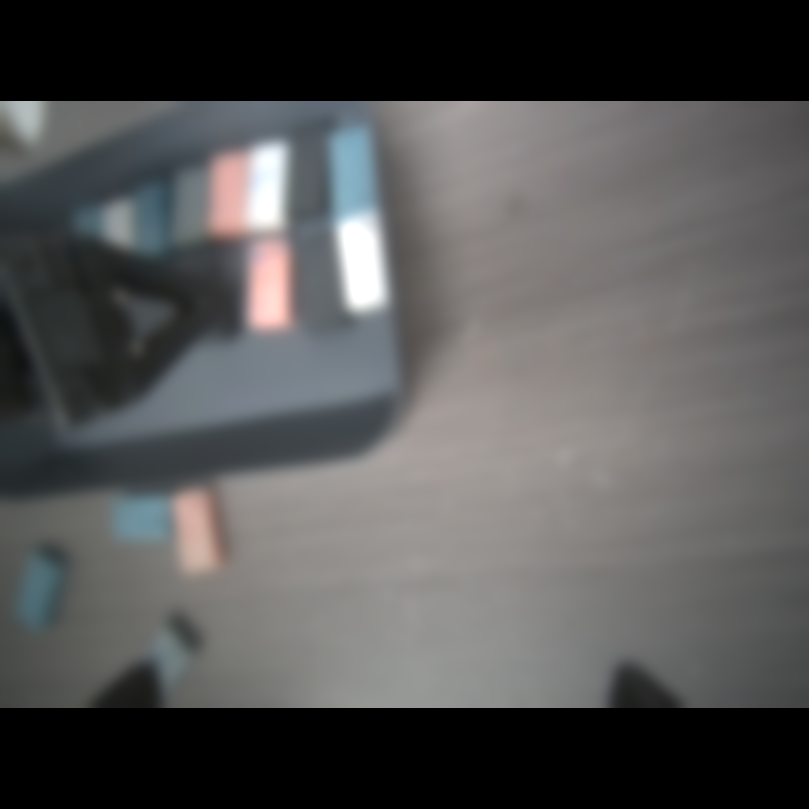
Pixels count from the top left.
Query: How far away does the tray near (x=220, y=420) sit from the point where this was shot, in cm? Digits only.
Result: 27.7
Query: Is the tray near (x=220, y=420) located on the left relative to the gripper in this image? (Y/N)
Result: Y
